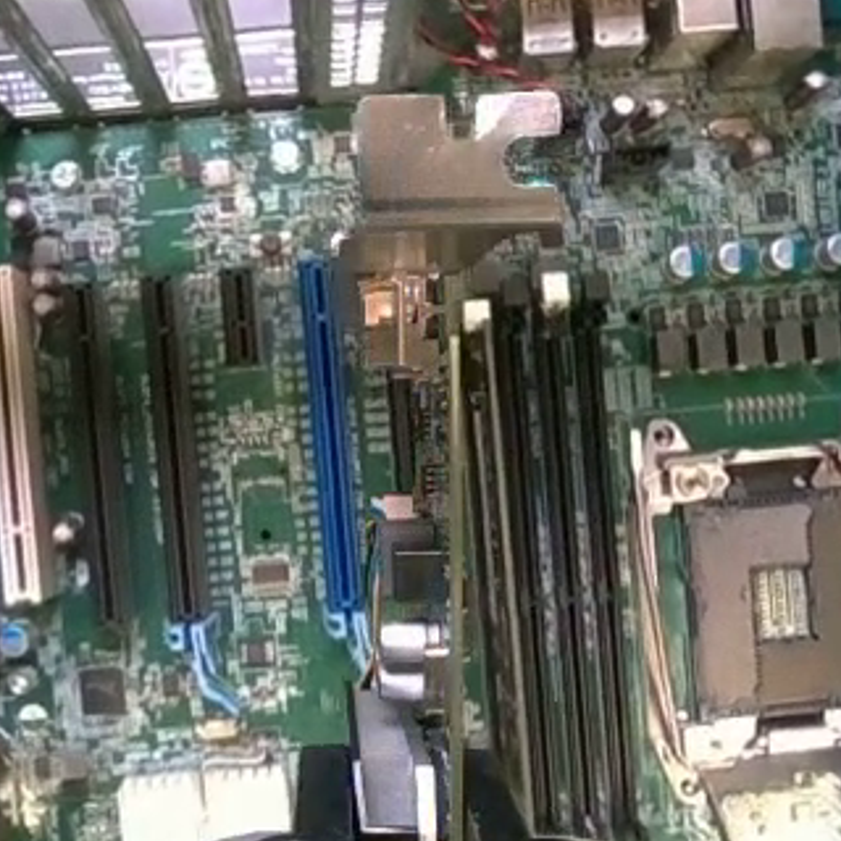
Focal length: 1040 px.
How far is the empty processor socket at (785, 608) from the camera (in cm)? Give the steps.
Real size ≈ 8.1 cm
Opposite edges: (774, 447), (797, 756)
Apparent size = sqrt((797 - 774)^2 + (756 - 447)^2) = 310 px
Distance = focal length * real size / apparent size = 1040 * 8.1 / 310 = 27.2 cm
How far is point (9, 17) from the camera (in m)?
0.21
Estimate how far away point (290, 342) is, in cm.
27.4
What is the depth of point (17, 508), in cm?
26.3
